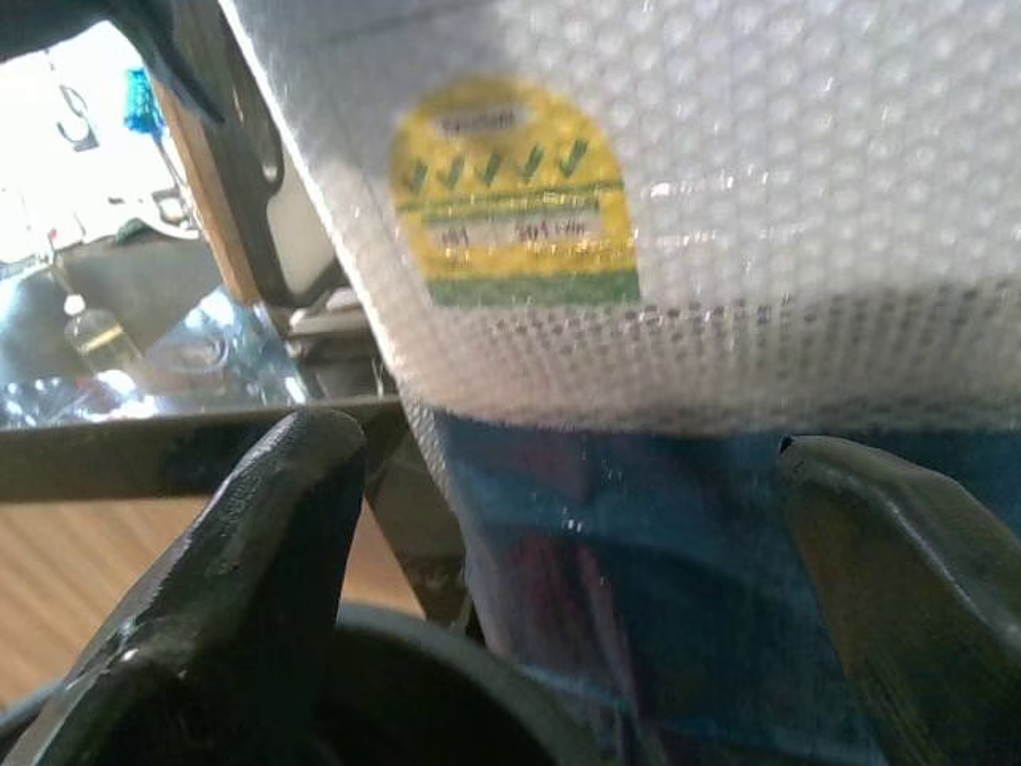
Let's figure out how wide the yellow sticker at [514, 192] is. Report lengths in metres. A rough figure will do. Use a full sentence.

A grasp on the yellow sticker at [514, 192] requires a jaw opening of about 0.08 metres.

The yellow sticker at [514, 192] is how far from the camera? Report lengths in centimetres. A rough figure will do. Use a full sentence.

The yellow sticker at [514, 192] is at a depth of 21 centimetres.

